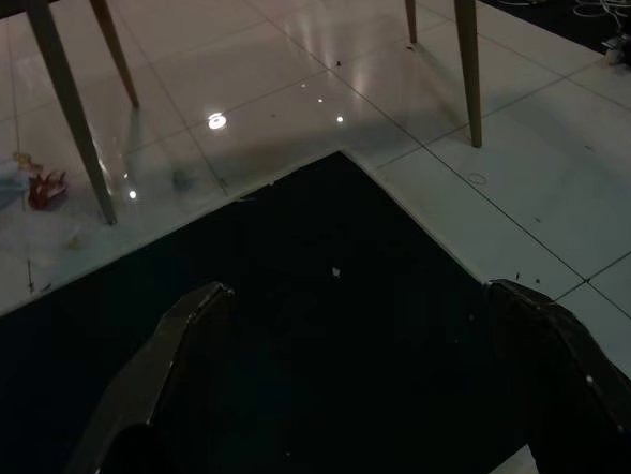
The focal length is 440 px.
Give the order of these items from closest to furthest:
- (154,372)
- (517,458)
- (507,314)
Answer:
(154,372), (507,314), (517,458)

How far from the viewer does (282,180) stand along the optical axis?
47.88 inches

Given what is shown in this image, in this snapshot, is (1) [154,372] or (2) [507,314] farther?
(2) [507,314]

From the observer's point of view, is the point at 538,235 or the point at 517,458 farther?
the point at 538,235

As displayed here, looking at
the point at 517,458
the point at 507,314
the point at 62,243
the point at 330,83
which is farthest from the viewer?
the point at 330,83

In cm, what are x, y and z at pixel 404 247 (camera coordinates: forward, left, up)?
(102.1, -20.7, -2.4)

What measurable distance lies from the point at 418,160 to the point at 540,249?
0.39 m

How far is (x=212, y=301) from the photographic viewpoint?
0.319 feet

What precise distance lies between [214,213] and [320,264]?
341 millimetres

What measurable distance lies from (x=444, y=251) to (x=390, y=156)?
1.146 ft

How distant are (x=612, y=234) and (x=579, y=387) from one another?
1096 millimetres

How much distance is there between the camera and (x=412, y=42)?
1.57 metres

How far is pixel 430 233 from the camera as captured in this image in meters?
1.04

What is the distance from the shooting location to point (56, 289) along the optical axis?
1101mm

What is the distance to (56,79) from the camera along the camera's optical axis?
0.93m

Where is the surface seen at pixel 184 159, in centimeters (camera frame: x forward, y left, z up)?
(134.2, 39.1, 23.3)

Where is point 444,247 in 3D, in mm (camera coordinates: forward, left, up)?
(1007, -296, -24)

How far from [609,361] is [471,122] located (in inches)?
46.56

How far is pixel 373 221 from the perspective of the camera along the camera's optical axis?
1.08 m

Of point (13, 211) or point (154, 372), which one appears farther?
point (13, 211)

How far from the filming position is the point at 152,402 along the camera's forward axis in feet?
0.22

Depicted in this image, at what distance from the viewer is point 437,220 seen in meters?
1.06

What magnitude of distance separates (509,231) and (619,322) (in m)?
0.28
